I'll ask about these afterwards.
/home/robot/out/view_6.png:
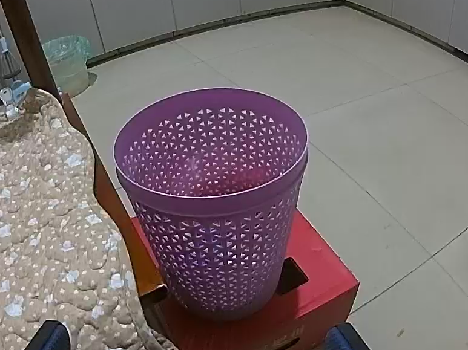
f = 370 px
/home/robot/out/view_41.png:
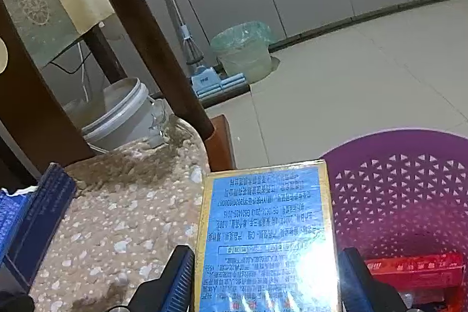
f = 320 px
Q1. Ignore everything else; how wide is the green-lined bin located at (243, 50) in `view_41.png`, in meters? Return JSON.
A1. {"result_m": 0.233}

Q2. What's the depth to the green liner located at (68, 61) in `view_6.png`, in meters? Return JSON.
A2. {"result_m": 1.333}

